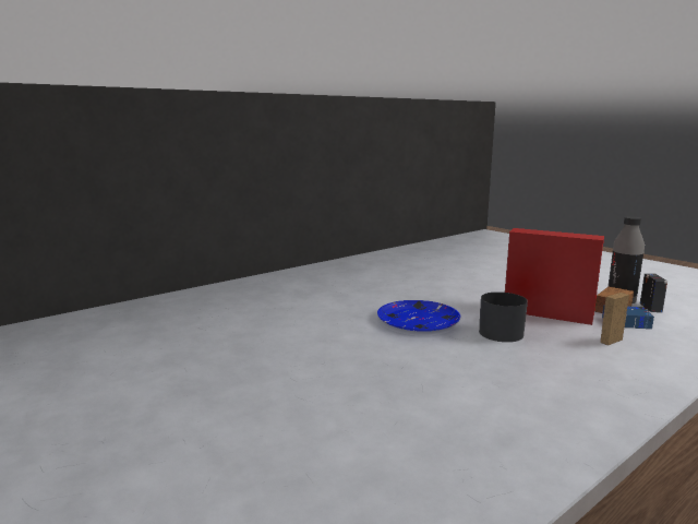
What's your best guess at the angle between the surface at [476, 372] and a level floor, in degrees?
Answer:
About 0 deg.
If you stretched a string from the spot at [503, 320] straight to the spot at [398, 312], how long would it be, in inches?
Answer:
About 8.4in.
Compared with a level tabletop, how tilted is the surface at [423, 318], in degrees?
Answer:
About 0 deg.
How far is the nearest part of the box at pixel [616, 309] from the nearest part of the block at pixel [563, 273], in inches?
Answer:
About 2.3in.
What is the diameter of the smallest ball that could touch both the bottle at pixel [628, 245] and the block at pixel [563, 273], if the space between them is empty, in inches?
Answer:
About 4.9in.
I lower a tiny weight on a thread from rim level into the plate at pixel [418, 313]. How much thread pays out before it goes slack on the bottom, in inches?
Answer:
About 0.4in.
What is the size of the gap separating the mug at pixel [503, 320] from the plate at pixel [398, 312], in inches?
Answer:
About 1.4in.
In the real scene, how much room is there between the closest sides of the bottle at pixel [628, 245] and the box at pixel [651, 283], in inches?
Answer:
About 0.3in.
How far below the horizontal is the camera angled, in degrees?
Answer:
About 15 deg.
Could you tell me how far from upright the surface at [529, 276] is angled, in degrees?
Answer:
About 0 deg.
